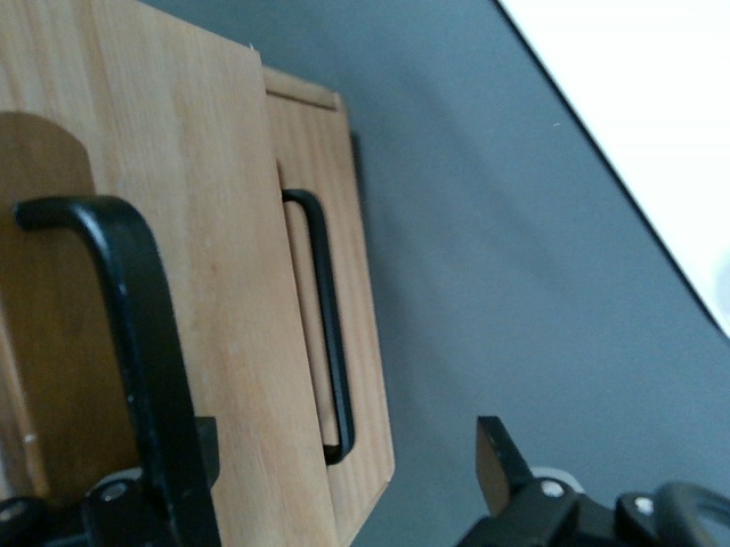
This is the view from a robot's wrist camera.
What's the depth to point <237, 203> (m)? Estimated at 0.190 m.
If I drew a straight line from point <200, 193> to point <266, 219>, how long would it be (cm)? Just about 4.1 cm.
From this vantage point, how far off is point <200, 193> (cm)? It's 17.1 cm away.
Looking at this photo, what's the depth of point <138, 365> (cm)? 9.0 cm or so.
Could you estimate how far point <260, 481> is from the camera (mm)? I'd say 188 mm.
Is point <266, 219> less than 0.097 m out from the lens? no
